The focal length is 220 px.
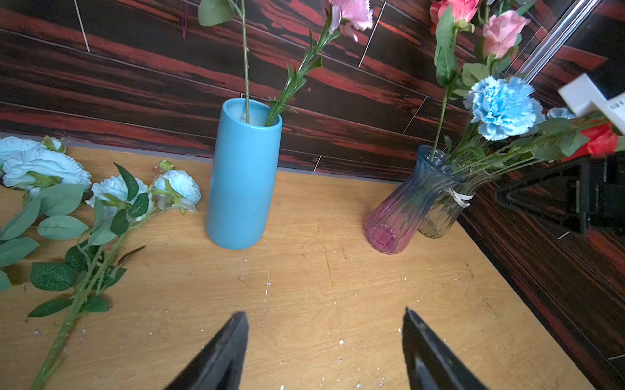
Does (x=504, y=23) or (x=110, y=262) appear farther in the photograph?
(x=504, y=23)

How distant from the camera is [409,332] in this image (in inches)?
3.35

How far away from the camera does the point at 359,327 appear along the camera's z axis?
35.8 cm

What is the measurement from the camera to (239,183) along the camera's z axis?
0.289 m

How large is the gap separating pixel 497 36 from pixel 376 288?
425mm

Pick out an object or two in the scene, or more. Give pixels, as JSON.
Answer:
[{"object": "ribbed glass vase", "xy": [403, 209]}]

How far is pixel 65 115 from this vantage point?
37.7 cm

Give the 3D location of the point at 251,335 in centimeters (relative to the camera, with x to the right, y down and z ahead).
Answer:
(-9.2, 17.5, 29.6)

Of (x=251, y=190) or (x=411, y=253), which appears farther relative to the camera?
(x=411, y=253)

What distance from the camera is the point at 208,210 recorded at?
0.340 m

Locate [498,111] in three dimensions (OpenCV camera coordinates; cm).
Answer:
(24.0, -10.8, 29.4)

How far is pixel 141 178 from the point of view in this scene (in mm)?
392

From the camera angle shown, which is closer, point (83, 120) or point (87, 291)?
point (87, 291)

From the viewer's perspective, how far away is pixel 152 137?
44.2cm

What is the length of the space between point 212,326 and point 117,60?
410mm

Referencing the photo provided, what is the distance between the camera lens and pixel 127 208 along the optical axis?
0.298 meters

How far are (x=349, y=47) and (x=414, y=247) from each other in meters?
0.449

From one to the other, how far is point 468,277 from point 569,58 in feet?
1.908
